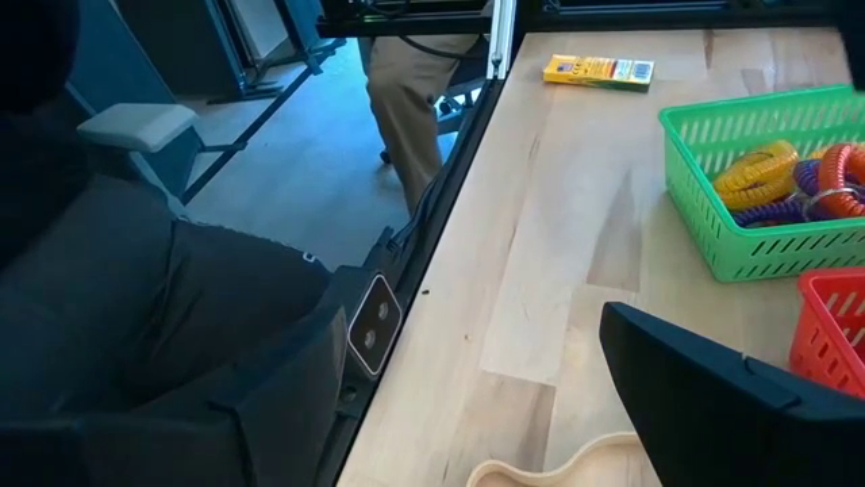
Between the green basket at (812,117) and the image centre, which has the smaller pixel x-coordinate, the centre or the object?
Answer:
The centre.
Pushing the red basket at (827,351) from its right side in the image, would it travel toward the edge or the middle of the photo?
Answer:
The middle.
